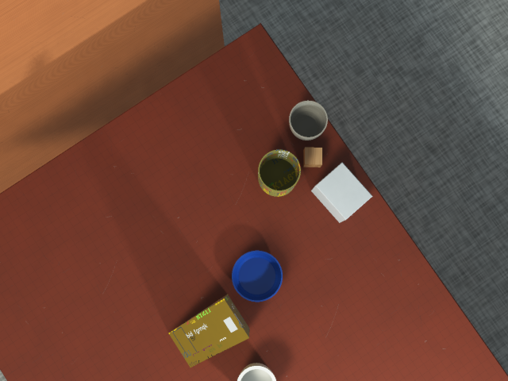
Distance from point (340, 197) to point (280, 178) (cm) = 11.8
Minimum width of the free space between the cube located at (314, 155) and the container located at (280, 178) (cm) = 1.4
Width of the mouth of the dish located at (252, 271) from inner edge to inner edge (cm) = 7.6
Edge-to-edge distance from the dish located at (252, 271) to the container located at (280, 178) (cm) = 9.2
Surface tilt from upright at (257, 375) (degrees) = 90
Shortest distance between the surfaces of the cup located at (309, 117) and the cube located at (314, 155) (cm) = 1.1
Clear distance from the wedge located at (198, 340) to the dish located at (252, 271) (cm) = 1.5
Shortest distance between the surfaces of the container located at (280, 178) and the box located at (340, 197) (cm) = 2.7
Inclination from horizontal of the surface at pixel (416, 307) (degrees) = 0
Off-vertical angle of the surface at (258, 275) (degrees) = 90
